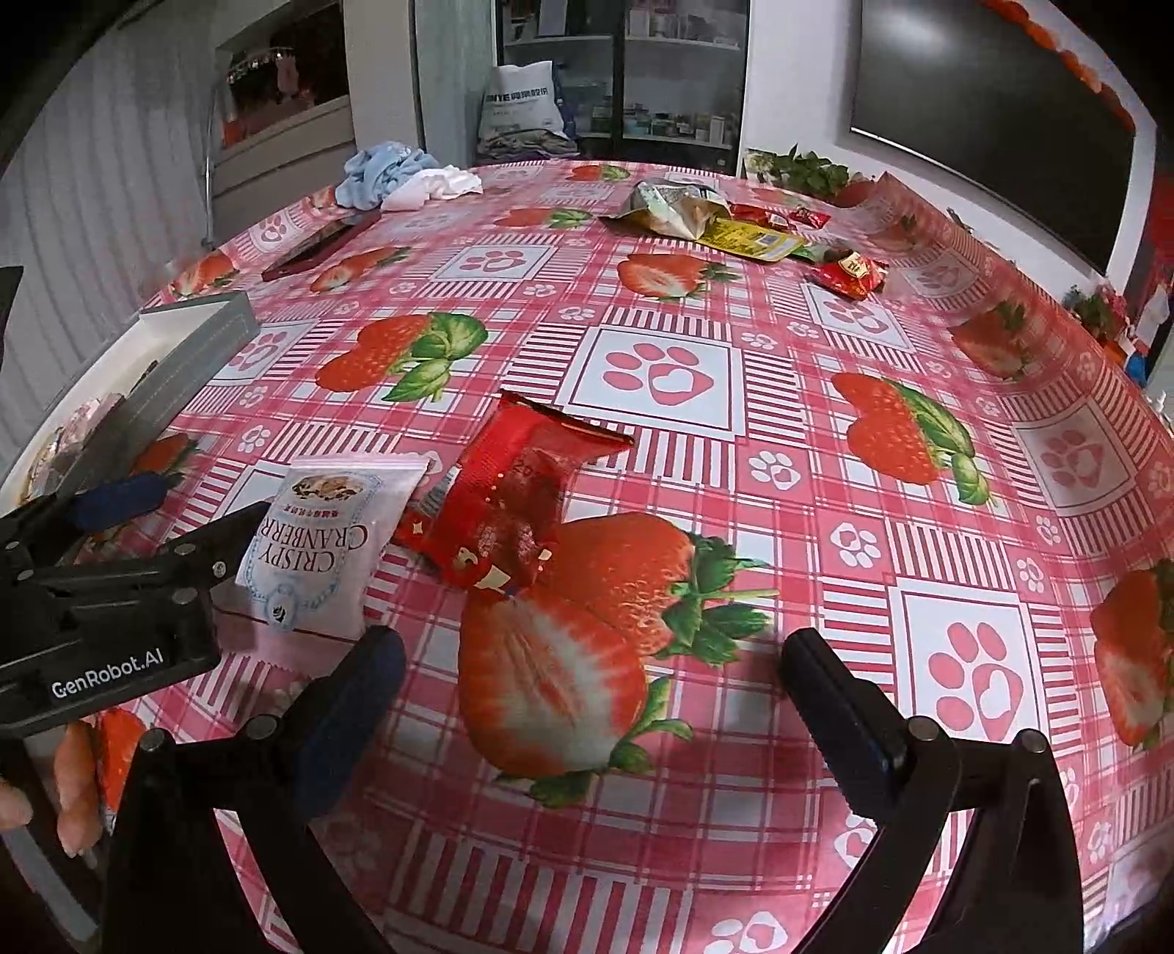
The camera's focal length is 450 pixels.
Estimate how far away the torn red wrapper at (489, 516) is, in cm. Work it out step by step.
Actual span: about 5.8 cm
Opposite edges: (443, 579), (566, 414)
Span in the image = sqrt((566 - 443)^2 + (579 - 414)^2) = 206 px
Depth = focal length * actual span / span in the image = 450 * 5.8 / 206 = 12.7 cm
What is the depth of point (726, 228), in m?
0.32
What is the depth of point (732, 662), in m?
0.11
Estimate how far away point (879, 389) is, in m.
0.19
